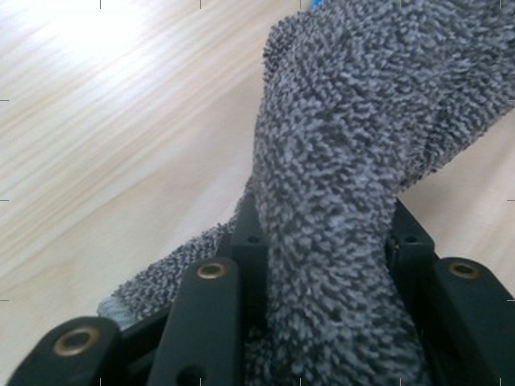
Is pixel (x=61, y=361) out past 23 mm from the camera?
Yes
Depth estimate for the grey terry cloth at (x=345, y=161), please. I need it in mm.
That's 69 mm.
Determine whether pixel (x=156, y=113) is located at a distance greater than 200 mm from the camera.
No
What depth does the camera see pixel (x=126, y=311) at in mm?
Looks like 99 mm.
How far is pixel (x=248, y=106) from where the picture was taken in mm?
It's roughly 160 mm from the lens.
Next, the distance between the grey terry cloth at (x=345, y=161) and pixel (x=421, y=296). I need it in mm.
My estimate is 32 mm.
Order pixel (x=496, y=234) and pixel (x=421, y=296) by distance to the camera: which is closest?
pixel (x=421, y=296)
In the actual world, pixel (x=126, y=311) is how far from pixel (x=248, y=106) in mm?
~100 mm
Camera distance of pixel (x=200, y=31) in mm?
Pixel (x=200, y=31) sits about 183 mm away.
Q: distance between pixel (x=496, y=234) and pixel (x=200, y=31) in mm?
167 mm
